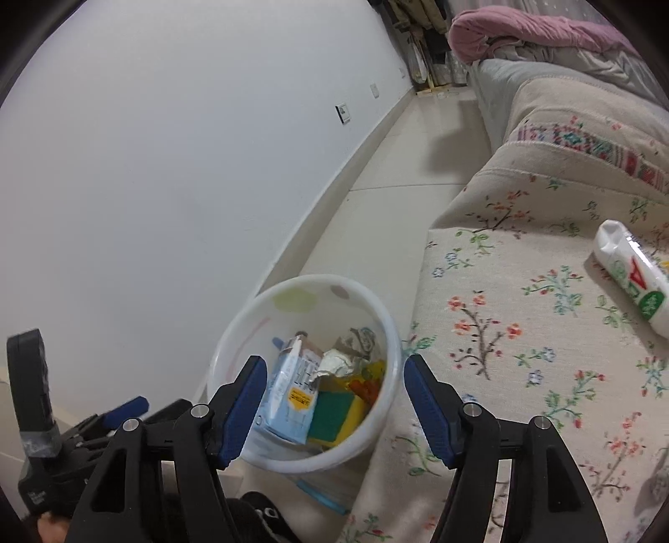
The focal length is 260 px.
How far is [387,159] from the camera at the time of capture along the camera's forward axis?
3.401 feet

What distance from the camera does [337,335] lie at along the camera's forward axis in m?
0.30

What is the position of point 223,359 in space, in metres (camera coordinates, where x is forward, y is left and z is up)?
(0.242, 0.115, -0.067)

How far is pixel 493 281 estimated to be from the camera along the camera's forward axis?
6.17 inches

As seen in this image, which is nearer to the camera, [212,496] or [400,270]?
[212,496]

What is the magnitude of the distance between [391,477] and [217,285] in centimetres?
54.7

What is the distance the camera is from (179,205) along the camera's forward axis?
0.45 metres

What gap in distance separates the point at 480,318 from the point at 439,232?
90 mm

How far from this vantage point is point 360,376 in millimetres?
270

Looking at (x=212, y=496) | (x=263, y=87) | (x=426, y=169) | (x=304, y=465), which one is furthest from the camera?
(x=426, y=169)

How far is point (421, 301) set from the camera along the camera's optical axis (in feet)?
0.58

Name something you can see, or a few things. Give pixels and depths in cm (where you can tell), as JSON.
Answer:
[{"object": "white tube", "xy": [632, 277]}, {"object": "blue carton", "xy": [287, 394], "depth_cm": 24.3}, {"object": "floral sofa cover", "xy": [501, 334], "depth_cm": 13.4}]

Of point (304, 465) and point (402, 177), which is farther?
point (402, 177)

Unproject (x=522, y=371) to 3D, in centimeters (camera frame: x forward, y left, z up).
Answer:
(11.5, -10.8, -4.4)

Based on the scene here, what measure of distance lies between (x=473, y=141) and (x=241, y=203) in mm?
1037

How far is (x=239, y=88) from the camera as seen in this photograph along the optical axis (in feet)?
1.61

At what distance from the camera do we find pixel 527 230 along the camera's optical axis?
163 mm

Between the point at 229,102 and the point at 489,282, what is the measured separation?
69.0cm
